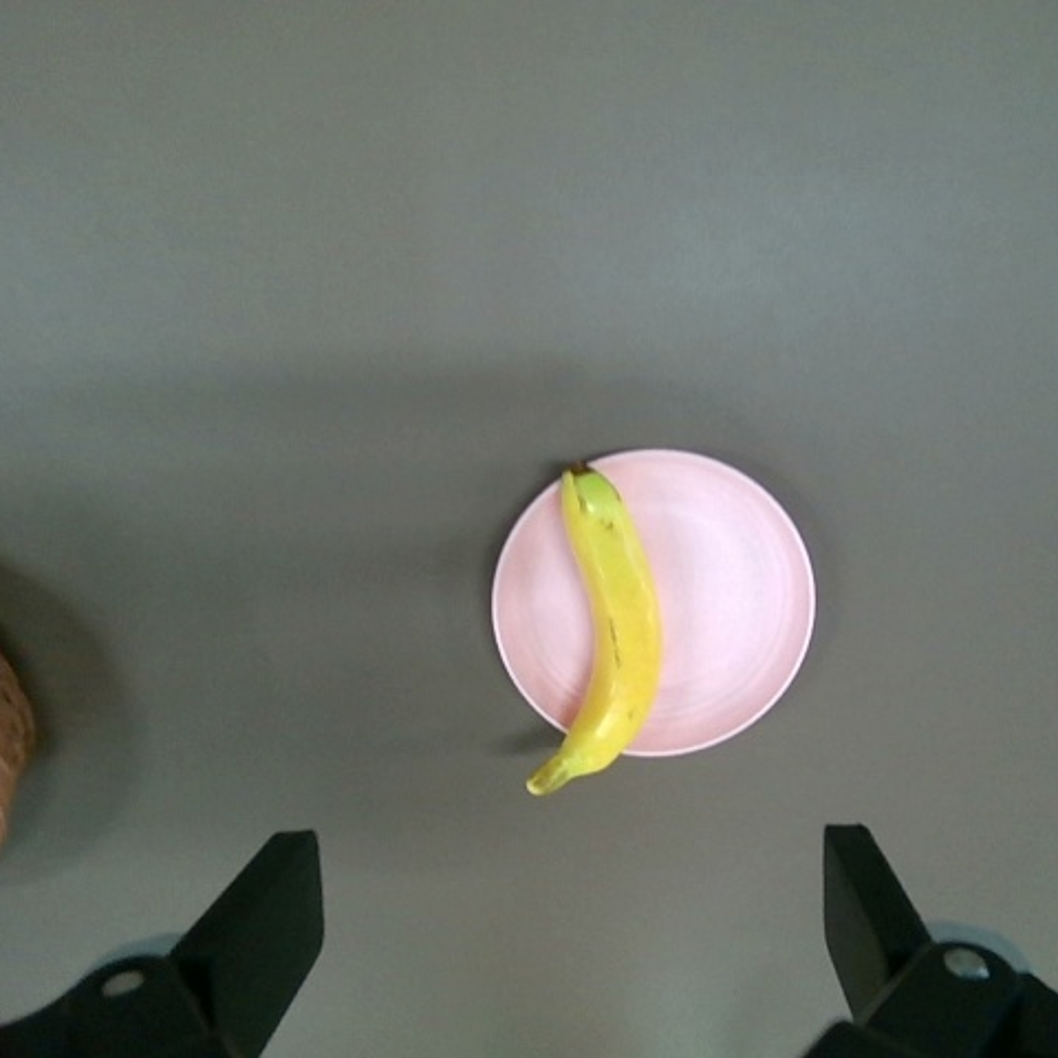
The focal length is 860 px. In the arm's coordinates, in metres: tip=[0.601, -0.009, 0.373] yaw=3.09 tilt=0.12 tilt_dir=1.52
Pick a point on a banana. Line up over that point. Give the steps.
Banana: at (607, 545)
Where the gripper would land: (603, 504)
Gap right in the image ≈ 0.001 m
Gap up in the image ≈ -0.025 m
Image right, in the arm's axes = (cos(yaw), sin(yaw)) = (cos(3.09), sin(3.09)) = (-0.999, 0.052)
Image up, in the arm's axes = (-sin(yaw), cos(yaw)) = (-0.052, -0.999)
Move = gap right * image right + gap up * image up = 0.001 * (-0.999, 0.052) + (-0.025) * (-0.052, -0.999) = (0.000, 0.025) m
Target = tip + move = (0.601, -0.009) + (0.000, 0.025) = (0.601, 0.016) m
Distance to move = sqrt(0.000^2 + 0.025^2) = 0.025 m
Lined up already (within 0.02 m)? 0.025 >= 0.02, so no
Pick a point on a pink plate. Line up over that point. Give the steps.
Pink plate: at (728, 560)
Where the gripper would land: (603, 504)
Gap right in the image ≈ 0.075 m
Gap up in the image ≈ -0.045 m
Image right, in the arm's axes = (cos(yaw), sin(yaw)) = (cos(3.09), sin(3.09)) = (-0.999, 0.052)
Image up, in the arm's axes = (-sin(yaw), cos(yaw)) = (-0.052, -0.999)
Move = gap right * image right + gap up * image up = 0.075 * (-0.999, 0.052) + (-0.045) * (-0.052, -0.999) = (-0.073, 0.049) m
Target = tip + move = (0.601, -0.009) + (-0.073, 0.049) = (0.528, 0.040) m
Distance to move = sqrt((-0.073)^2 + 0.049^2) = 0.088 m
Lined up already (within 0.02 m)? 0.088 >= 0.02, so no
